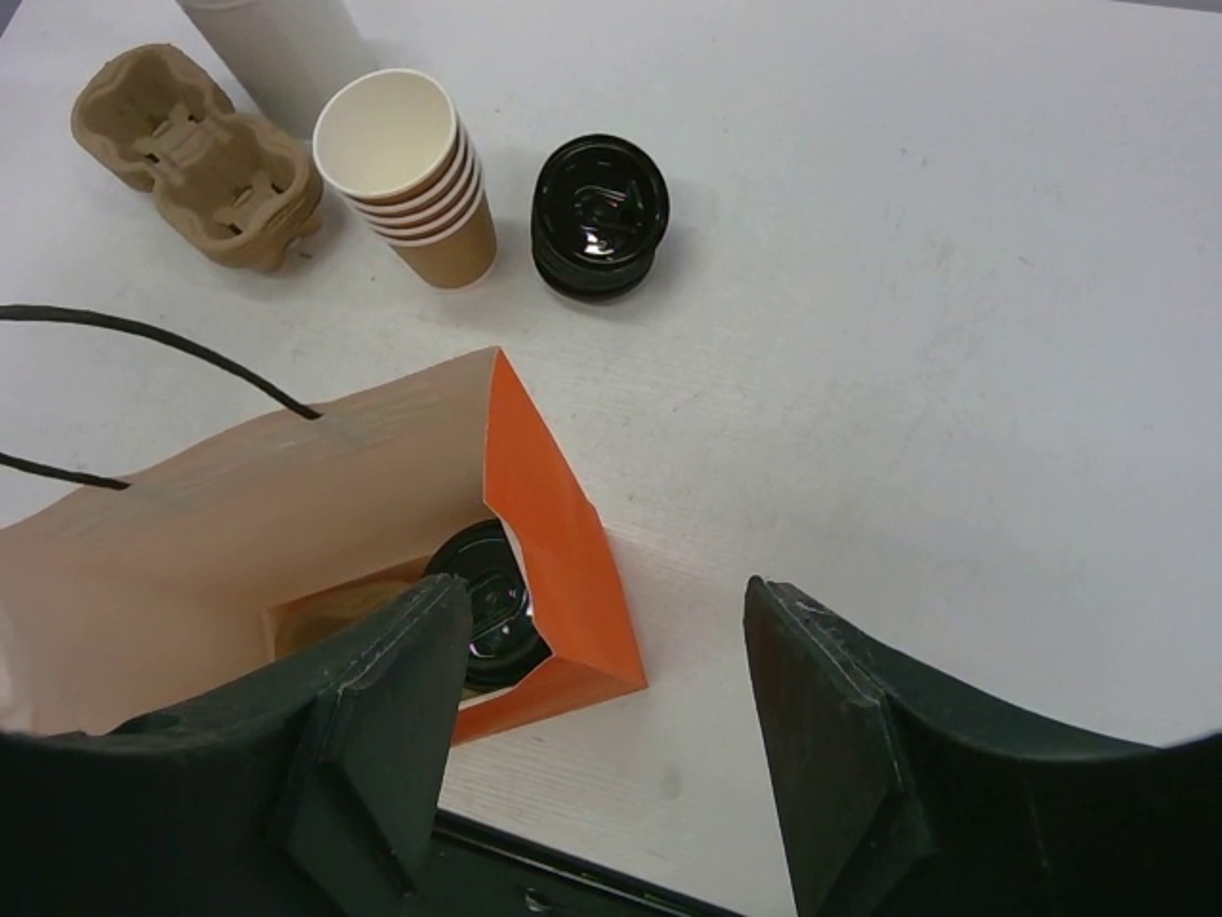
Toward the round black lid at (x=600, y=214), the orange paper bag at (x=149, y=587) must move in the image in this vertical direction: up.
Left/right direction to push the orange paper bag at (x=149, y=587) to the round black lid: right.
The depth of the round black lid relative to the orange paper bag at (x=149, y=587), from the camera's perspective: farther.
